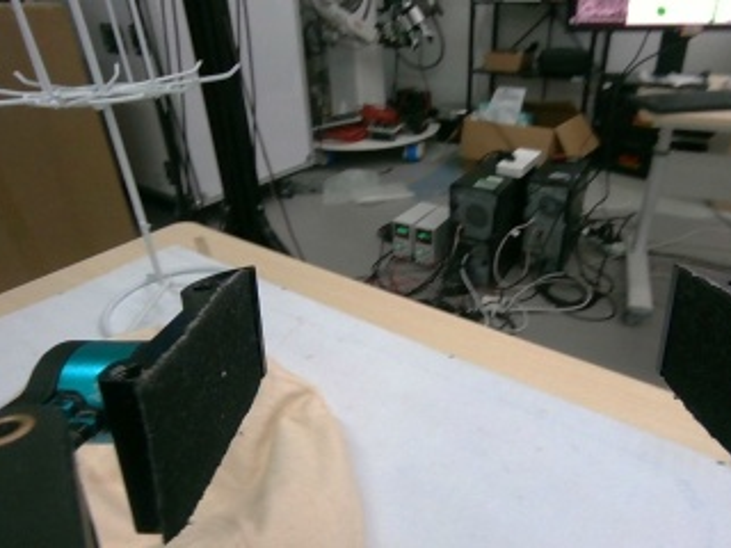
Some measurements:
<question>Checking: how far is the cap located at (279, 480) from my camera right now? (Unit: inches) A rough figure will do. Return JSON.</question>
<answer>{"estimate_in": 11}</answer>
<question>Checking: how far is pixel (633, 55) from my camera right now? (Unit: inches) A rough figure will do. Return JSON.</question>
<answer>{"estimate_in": 103}</answer>
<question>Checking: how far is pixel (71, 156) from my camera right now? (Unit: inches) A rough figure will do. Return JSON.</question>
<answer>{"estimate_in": 71}</answer>
